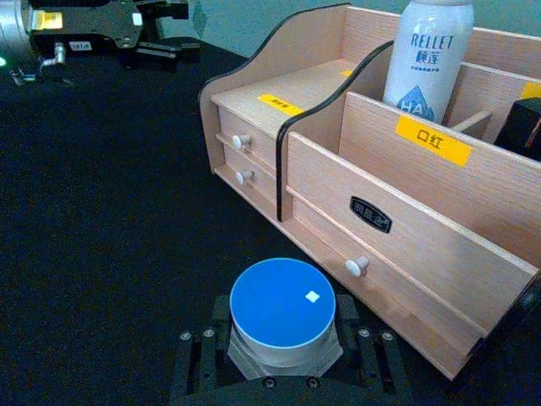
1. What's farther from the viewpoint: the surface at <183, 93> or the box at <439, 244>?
surface at <183, 93>
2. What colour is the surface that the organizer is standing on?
The surface under the organizer is black.
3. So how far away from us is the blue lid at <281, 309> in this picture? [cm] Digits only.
15
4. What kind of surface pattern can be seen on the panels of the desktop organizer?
The panels have a light wood-grain pattern.
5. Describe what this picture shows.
A gripper at the bottom of the view holds a round container beside a compartmented organizer with small drawers, with part of another robotic device at the upper left.
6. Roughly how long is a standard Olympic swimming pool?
50 metres
